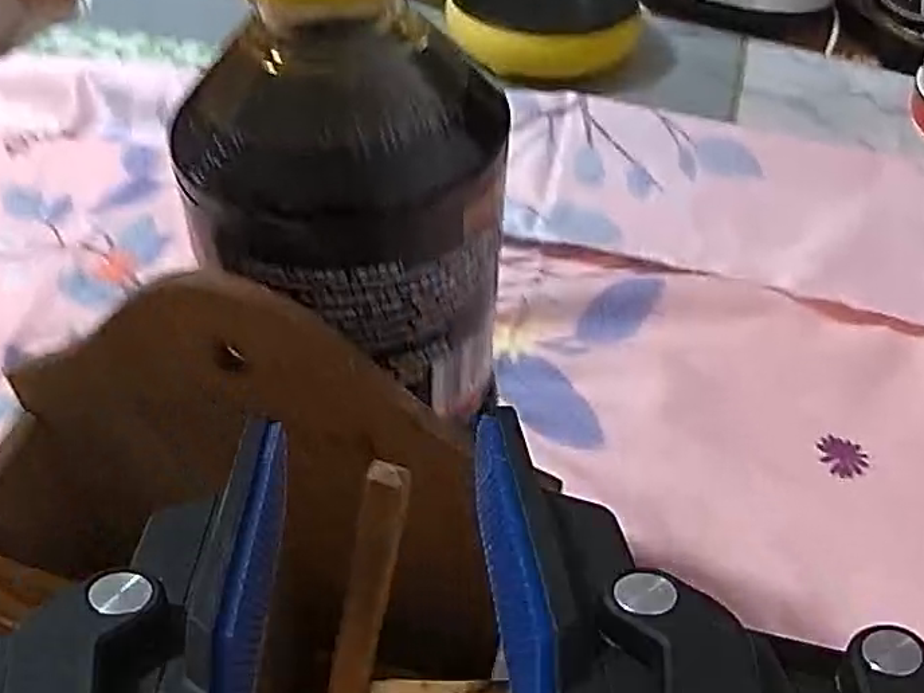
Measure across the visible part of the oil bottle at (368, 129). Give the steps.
True size ≈ 7.2 cm
Edges: (175, 116), (508, 139)
Size in pixels = √((508 - 175)² + (139 - 116)²) = 334 px
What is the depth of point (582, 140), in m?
0.499
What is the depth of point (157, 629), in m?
0.074
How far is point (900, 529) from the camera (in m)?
0.289
